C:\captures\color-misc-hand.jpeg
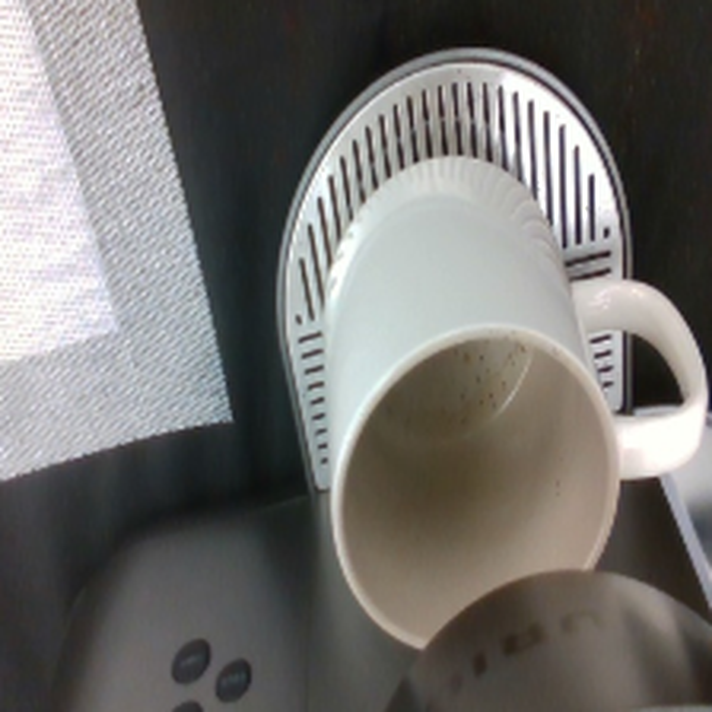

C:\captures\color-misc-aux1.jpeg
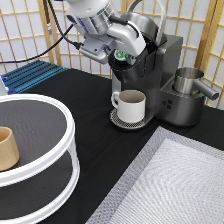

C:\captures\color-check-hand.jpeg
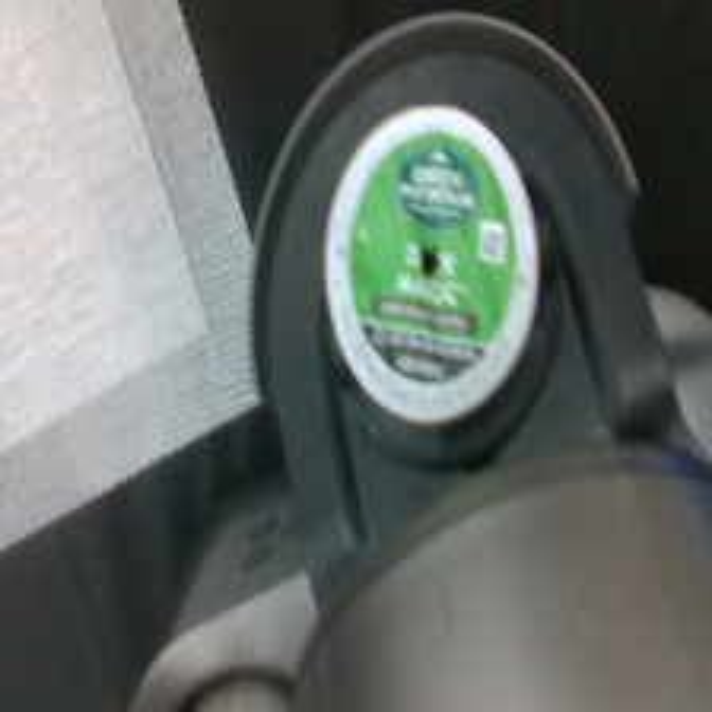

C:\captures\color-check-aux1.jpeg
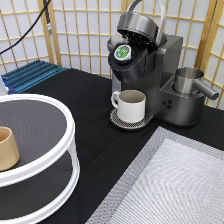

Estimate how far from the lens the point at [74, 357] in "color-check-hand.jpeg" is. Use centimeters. about 49.9 cm
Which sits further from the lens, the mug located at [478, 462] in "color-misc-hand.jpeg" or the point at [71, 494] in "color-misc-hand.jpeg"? the point at [71, 494] in "color-misc-hand.jpeg"
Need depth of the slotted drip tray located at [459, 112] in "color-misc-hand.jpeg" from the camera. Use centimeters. about 30.2 cm
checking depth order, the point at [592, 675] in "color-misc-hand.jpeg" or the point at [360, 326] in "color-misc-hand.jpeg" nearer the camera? the point at [592, 675] in "color-misc-hand.jpeg"
